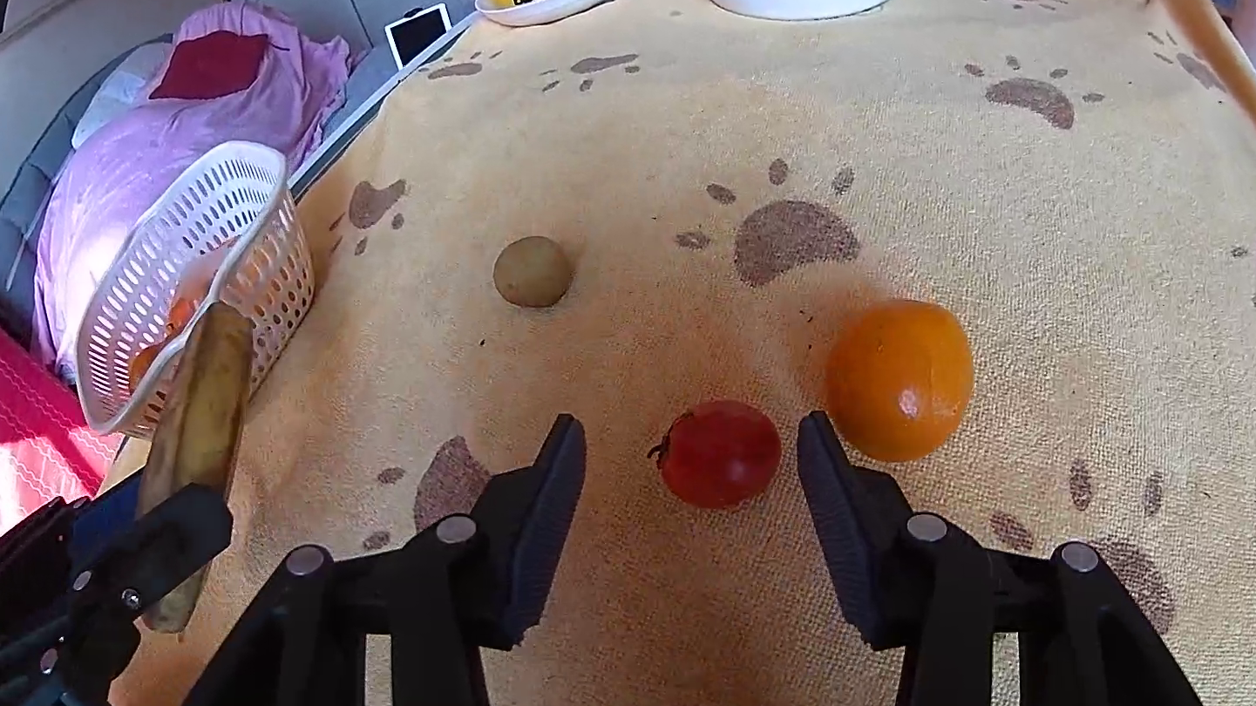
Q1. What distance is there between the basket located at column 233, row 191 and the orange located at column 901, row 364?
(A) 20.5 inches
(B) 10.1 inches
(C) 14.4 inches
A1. (C) 14.4 inches

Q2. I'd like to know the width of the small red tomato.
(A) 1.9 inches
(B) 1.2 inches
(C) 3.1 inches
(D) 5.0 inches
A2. (B) 1.2 inches

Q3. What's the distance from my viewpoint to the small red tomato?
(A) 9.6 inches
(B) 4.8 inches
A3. (B) 4.8 inches

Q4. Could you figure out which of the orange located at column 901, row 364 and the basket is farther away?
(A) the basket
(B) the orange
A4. (A) the basket

